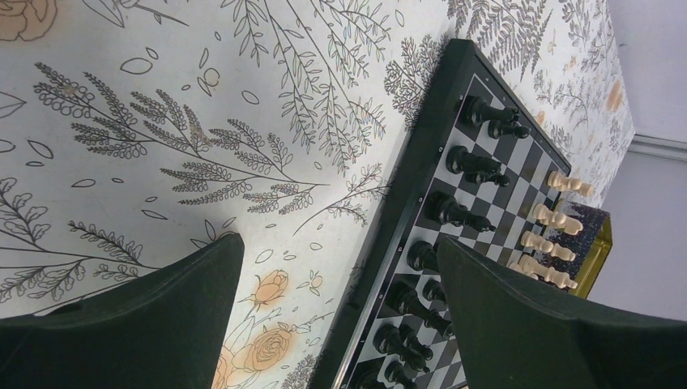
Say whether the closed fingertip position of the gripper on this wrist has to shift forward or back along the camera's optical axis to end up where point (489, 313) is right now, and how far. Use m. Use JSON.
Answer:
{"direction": "back", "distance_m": 0.053}

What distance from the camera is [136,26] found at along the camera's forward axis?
0.104m

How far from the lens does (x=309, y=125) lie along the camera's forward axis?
0.157m

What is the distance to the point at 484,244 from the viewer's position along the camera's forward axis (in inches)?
11.51

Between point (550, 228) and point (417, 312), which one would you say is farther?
point (550, 228)

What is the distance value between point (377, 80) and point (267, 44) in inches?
2.47

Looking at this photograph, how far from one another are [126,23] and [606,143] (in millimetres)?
634

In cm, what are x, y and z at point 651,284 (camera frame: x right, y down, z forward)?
(56.3, 15.9, 63.3)

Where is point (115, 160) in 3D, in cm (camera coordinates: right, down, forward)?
(-7.4, -1.2, 11.2)

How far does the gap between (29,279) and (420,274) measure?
19.9cm

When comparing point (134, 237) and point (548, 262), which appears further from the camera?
point (548, 262)

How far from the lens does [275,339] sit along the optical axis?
0.616ft

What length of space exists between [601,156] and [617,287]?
299 mm

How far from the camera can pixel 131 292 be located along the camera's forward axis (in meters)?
0.084

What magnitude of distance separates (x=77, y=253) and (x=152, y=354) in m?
0.057

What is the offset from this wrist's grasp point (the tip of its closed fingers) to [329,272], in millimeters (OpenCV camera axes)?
(-7, 24, 50)

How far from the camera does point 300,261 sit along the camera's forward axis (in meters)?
0.181

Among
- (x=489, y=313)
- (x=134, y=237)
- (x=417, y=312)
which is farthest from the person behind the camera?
(x=417, y=312)

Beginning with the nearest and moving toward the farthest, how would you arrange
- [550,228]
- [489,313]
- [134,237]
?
1. [489,313]
2. [134,237]
3. [550,228]

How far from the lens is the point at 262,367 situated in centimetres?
18.9

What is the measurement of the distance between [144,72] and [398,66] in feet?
0.395

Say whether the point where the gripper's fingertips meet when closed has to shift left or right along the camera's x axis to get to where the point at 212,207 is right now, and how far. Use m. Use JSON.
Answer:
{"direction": "left", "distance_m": 0.051}

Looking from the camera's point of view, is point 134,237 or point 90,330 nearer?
point 90,330

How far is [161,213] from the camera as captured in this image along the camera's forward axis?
127 mm

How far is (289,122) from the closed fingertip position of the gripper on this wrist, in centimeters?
5.6

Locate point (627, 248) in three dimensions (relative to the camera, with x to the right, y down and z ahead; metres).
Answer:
(0.545, 0.097, 0.665)

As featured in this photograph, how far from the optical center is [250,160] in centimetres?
14.4
